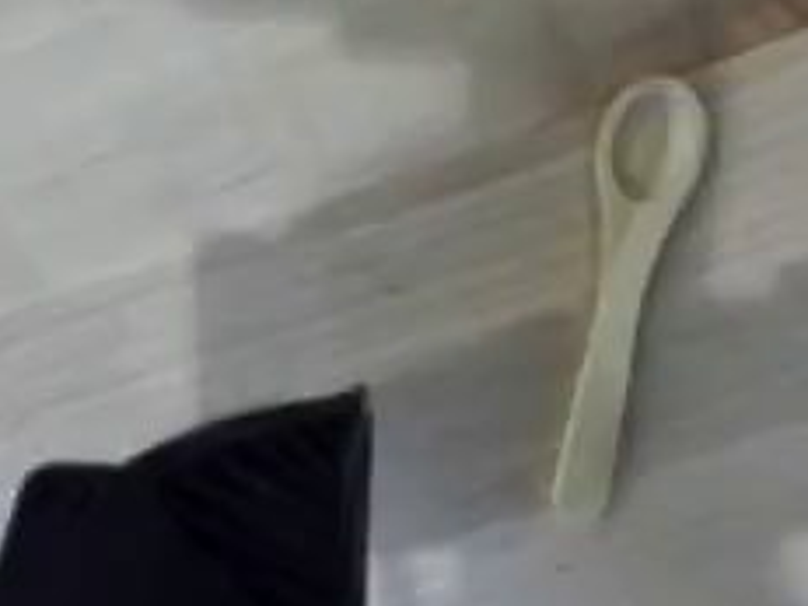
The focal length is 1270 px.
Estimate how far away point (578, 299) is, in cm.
31.2
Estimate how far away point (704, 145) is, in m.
0.304
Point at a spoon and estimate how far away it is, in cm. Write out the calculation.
Location: (648, 152)
Endpoints: (553, 494), (671, 79)
Span in the image = √((671 - 553)² + (494 - 79)²) = 431 px
Real span ≈ 10.5 cm
Distance from the camera = focal length × real span / span in the image = 1270 × 10.5 / 431 = 30.9 cm
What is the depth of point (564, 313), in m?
0.313
